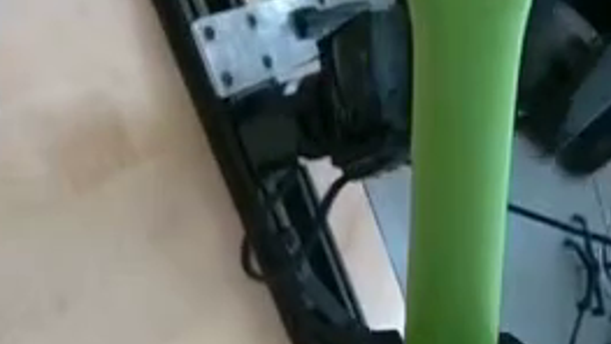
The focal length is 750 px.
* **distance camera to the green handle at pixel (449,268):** 8.5 centimeters.
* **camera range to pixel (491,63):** 7.9 centimeters.
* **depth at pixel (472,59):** 7.9 centimeters.
